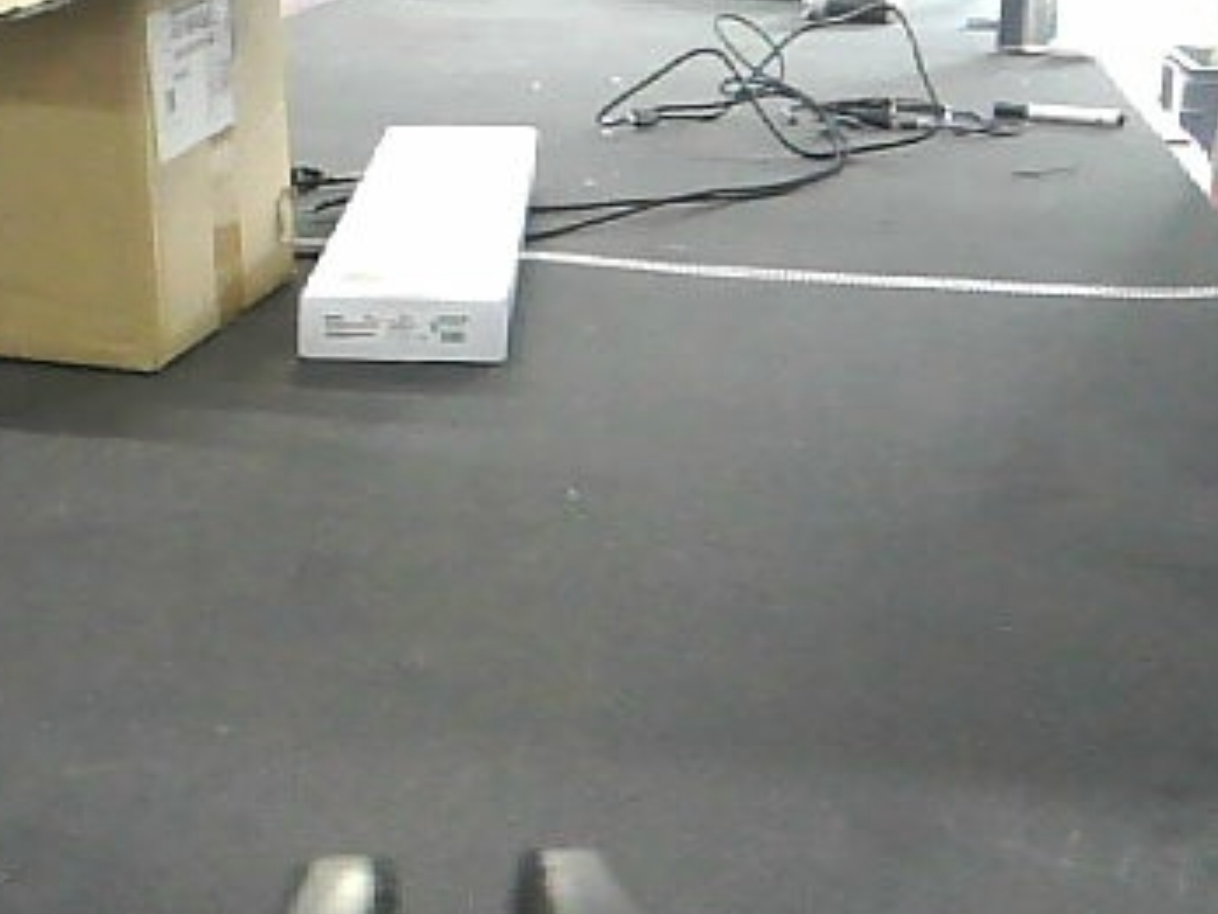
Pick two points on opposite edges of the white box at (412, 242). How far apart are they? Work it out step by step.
Actual span ≈ 13.6 cm
Edges: (332, 241), (521, 245)
Apparent span = √((521 − 332)² + (245 − 241)²) = 189 px
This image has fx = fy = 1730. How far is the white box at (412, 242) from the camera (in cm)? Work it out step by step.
Distance = focal length × actual span ÷ apparent span = 1730 × 13.6 ÷ 189 = 124.5 cm
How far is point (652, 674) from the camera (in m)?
0.763
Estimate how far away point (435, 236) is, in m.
1.261
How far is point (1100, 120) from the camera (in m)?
1.907
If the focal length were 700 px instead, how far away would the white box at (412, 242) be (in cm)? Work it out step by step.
Distance = focal length × actual span ÷ apparent span = 700 × 13.6 ÷ 189 = 50.4 cm
